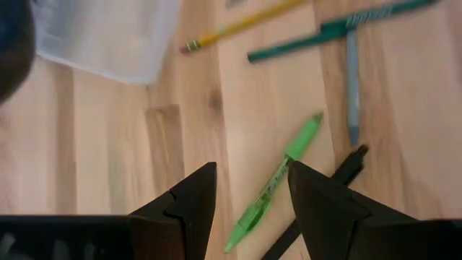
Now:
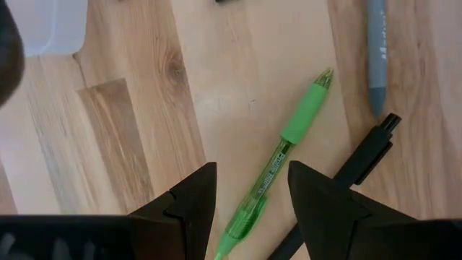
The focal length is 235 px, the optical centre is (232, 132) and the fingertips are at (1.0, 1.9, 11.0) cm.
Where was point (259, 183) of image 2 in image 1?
[266, 186]
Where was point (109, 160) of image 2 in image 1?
[156, 164]
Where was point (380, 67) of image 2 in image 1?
[355, 112]
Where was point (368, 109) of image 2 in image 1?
[348, 142]
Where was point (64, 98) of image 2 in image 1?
[133, 114]
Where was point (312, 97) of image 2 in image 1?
[308, 128]
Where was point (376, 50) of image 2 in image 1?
[352, 101]
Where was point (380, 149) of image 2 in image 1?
[356, 169]
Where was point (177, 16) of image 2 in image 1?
[222, 69]
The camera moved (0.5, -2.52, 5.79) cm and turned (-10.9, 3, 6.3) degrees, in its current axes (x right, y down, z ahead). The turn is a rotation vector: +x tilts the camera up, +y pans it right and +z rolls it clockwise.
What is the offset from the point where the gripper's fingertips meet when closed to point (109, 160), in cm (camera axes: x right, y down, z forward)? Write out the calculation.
Match in image 1: (156, 164)
Lens distortion: small
Corrected for the turn = (156, 164) rotated by (10.9, -3, -6.3) degrees = (145, 128)
Shift in x = 145 − 109 = 36 px
Pixels from centre = 145 − 232 = -87 px
Depth = (focal length × move right − pixels from centre × move ahead) / shift = (235 × 0.5 − (-87) × 5.79) / 36 = (117.5 − (-503.73)) / 36 = 621.23 / 36 = 17.3 cm
Right of the camera ≈ -9.2 cm
Down from the camera ≈ 2.1 cm
Offset = (right, down, depth) − fingertips = (-9.2, 2.1, 17.3) − (1.0, 1.9, 11.0) = (-10.2, 0.2, 6.3) cm
Would closing now pinch that exact spot? no
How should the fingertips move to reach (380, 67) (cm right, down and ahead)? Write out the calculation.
Match in image 1: (355, 112)
Lens distortion: small
Corrected for the turn = (355, 112) rotated by (10.9, -3, -6.3) degrees = (339, 54)
Shift in x = 339 − 380 = -41 px
Pixels from centre = 339 − 232 = 107 px
Depth = (focal length × move right − pixels from centre × move ahead) / shift = (235 × 0.5 − 107 × 5.79) / (-41) = (117.5 − 619.53) / (-41) = -502.03 / (-41) = 12.2 cm
Right of the camera = (x − centre x) × depth / focal length = (380 − 232) × 12.2 / 235 = 7.7 cm
Down from the camera = (y − centre y) × depth / focal length = (67 − 132) × 12.2 / 235 = -3.4 cm
Offset = (right, down, depth) − fingertips = (7.7, -3.4, 12.2) − (1.0, 1.9, 11.0) = (6.7, -5.3, 1.2) cm
Would closing now pinch that exact spot? no
